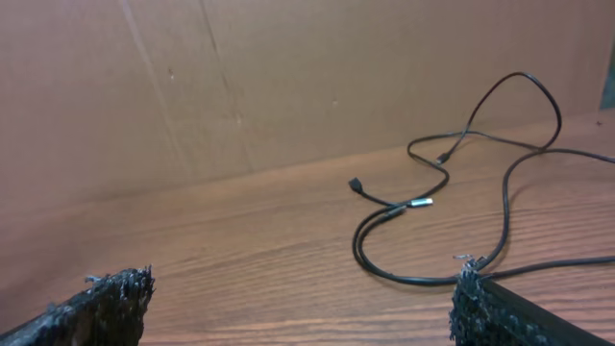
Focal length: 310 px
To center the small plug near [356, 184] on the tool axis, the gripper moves 0.079 m to the right and 0.153 m down.
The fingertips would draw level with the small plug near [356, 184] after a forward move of 0.373 m.
